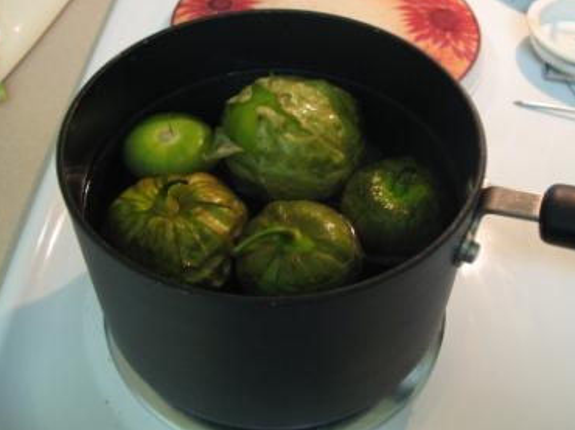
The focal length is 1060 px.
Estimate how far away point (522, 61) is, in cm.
71.5
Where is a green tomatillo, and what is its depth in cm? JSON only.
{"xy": [292, 137], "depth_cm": 52.0}
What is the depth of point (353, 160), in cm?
54.2
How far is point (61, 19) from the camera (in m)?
0.80
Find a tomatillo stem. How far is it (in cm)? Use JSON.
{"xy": [277, 233], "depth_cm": 46.6}
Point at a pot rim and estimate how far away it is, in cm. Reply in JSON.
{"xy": [269, 298], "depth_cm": 41.3}
